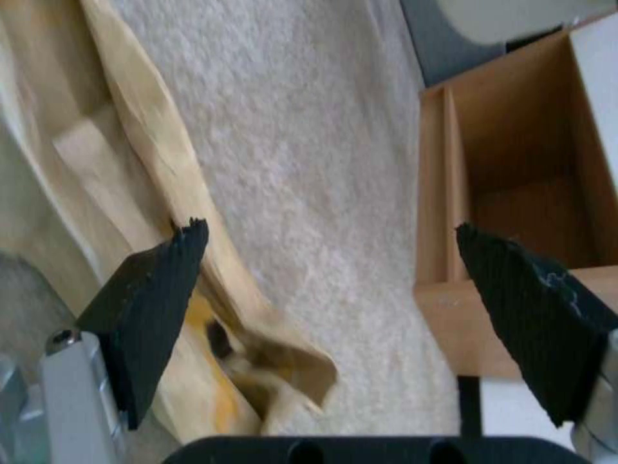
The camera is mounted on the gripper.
Prompt: I'd like the distance from the camera to pixel [261, 180].
A: 245 mm B: 136 mm
Response: A

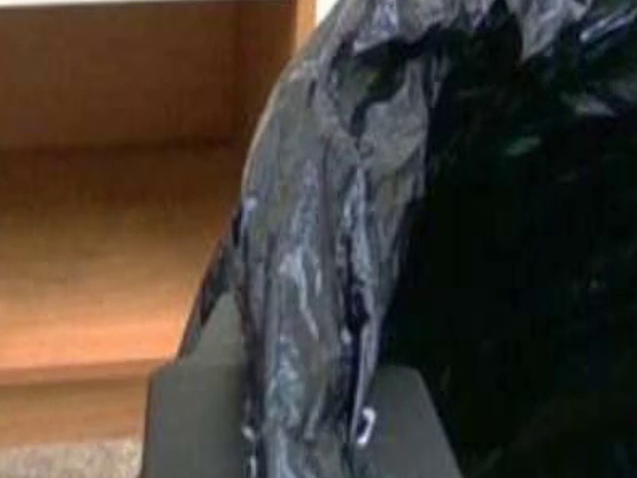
Prompt: I'd like the distance from the camera to pixel [142, 179].
A: 338 mm B: 776 mm C: 512 mm D: 1175 mm
Response: B

